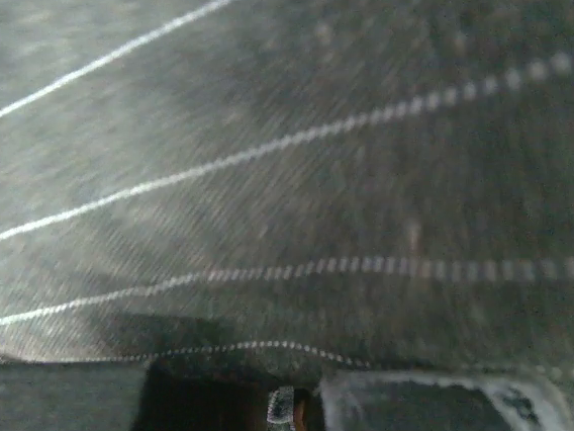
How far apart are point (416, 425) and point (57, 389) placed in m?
0.029

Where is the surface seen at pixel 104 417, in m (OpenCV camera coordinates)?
(-0.015, 0.016, 0.032)

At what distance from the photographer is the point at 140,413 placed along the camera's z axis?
0.113 feet

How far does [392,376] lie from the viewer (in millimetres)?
32

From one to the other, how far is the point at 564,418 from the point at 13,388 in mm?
44

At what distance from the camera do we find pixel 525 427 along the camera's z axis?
0.028 metres

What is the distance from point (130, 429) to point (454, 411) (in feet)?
0.088

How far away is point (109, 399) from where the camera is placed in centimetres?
3.3

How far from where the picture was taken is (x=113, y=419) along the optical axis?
3.2 cm

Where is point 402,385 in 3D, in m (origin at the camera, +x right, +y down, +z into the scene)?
(0.009, 0.014, 0.031)

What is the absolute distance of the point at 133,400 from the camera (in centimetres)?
3.4

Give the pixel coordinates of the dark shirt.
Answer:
(300, 179)

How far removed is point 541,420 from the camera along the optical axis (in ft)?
0.094

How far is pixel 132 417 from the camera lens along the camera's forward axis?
0.034m
